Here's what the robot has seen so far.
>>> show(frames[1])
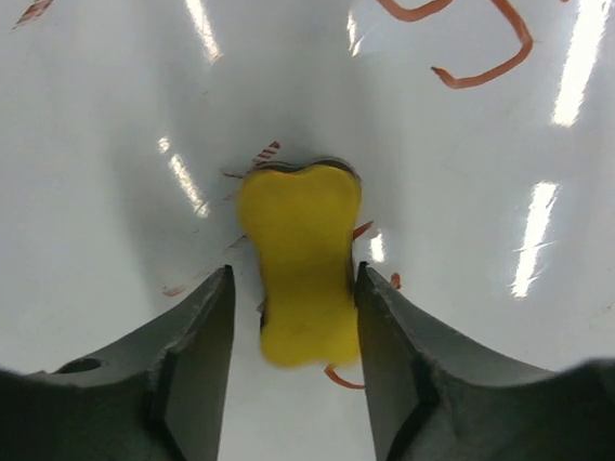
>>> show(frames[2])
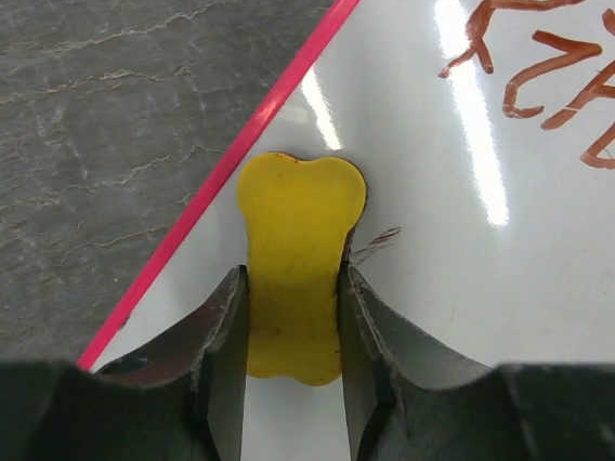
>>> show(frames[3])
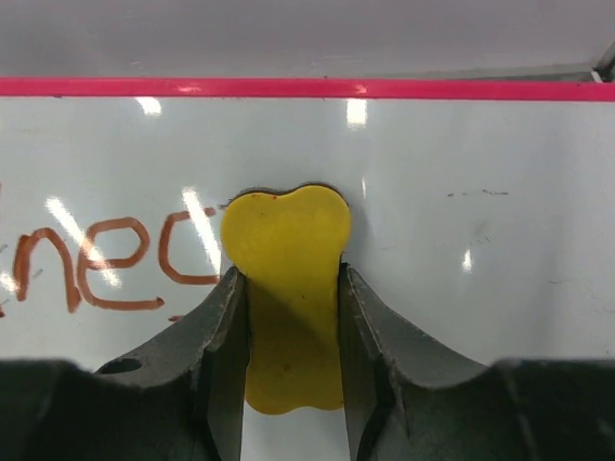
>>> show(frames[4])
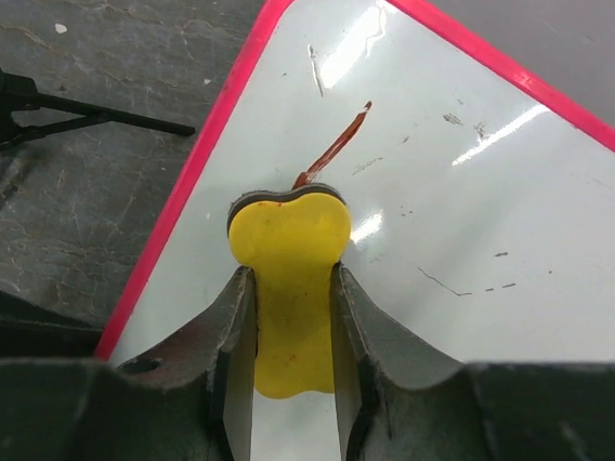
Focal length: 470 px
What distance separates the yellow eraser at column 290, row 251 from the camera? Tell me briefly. 13.6cm, roughly.
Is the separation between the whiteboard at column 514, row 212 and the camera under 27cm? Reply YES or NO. YES.
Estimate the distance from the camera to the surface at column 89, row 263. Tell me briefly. Depth: 27.6cm.
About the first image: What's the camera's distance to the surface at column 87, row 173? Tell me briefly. Depth: 15.0cm.
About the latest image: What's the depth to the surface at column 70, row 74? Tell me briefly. Its depth is about 29.5cm.
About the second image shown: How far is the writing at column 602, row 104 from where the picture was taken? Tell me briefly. Looks like 13.3cm.
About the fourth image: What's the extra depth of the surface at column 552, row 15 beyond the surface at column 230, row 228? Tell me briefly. Depth difference is 21.5cm.
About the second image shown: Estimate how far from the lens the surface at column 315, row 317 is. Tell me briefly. Roughly 14.2cm from the viewpoint.
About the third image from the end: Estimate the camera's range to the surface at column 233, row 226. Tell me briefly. Roughly 15.8cm.
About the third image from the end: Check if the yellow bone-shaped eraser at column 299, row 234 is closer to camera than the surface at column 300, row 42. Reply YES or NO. YES.
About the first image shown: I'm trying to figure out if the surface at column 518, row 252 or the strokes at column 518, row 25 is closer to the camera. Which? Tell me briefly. The closer one is the strokes at column 518, row 25.
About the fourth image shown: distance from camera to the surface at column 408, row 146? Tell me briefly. The depth is 15.2cm.
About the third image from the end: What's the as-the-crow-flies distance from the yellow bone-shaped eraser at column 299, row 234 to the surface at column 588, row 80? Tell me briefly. The distance is about 9.3cm.
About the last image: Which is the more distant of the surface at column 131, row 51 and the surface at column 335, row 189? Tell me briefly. The surface at column 131, row 51, it's more distant.
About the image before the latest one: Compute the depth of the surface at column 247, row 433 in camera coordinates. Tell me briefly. Estimated at 16.8cm.
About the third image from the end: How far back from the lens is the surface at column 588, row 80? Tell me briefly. It's roughly 13.2cm from the lens.
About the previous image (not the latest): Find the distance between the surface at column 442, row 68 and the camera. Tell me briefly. It's roughly 45.7cm from the lens.
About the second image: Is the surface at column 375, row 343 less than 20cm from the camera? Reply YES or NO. YES.
